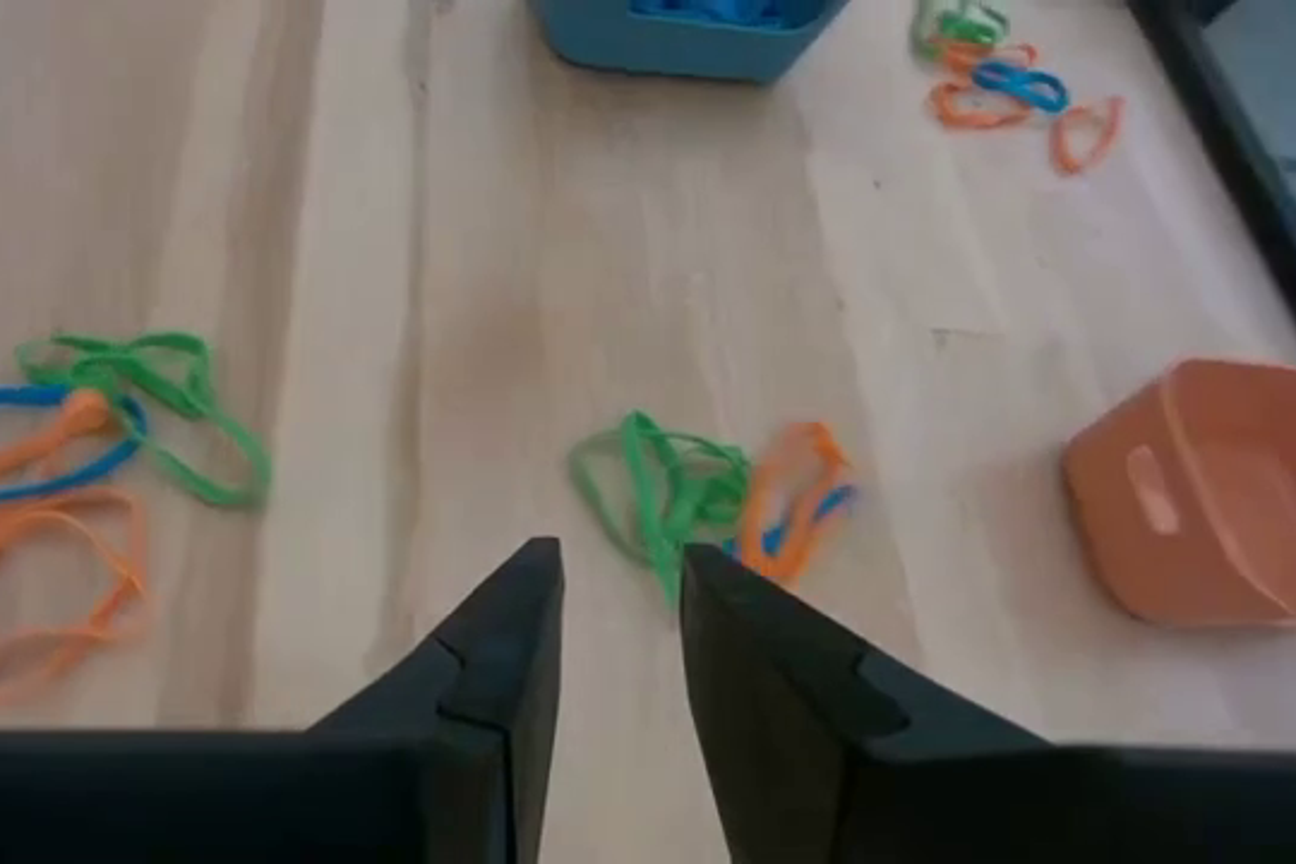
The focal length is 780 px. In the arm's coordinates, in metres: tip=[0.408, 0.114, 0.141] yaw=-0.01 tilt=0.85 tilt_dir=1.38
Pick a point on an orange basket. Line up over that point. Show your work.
Orange basket: pixel (1191, 469)
Going straight down, the gripper lands at: (489, 709)
Offset right in the picture ≈ 0.247 m
Offset up in the picture ≈ 0.083 m
Picture right, in the arm's axes = (cos(yaw), sin(yaw)) = (cos(-0.01), sin(-0.01)) = (1.000, -0.010)
Picture up, in the arm's axes = (-sin(yaw), cos(yaw)) = (0.010, 1.000)
Move = offset right * picture right + offset up * picture up = 0.247 * (1.000, -0.010) + 0.083 * (0.010, 1.000) = (0.248, 0.081) m
Target = tip + move = (0.408, 0.114) + (0.248, 0.081) = (0.656, 0.195) m
Distance to move = sqrt(0.248^2 + 0.081^2) = 0.261 m
Already lined up (within 0.02 m)? 0.261 >= 0.02, so no
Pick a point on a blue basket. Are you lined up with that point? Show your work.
Blue basket: pixel (733, 39)
Going straight down, the gripper lands at: (489, 709)
Offset right in the picture ≈ 0.098 m
Offset up in the picture ≈ 0.294 m
Picture right, in the arm's axes = (cos(yaw), sin(yaw)) = (cos(-0.01), sin(-0.01)) = (1.000, -0.010)
Picture up, in the arm's axes = (-sin(yaw), cos(yaw)) = (0.010, 1.000)
Move = offset right * picture right + offset up * picture up = 0.098 * (1.000, -0.010) + 0.294 * (0.010, 1.000) = (0.101, 0.293) m
Target = tip + move = (0.408, 0.114) + (0.101, 0.293) = (0.509, 0.407) m
Distance to move = sqrt(0.101^2 + 0.293^2) = 0.310 m
Lined up (within 0.02 m)? 0.310 >= 0.02, so no
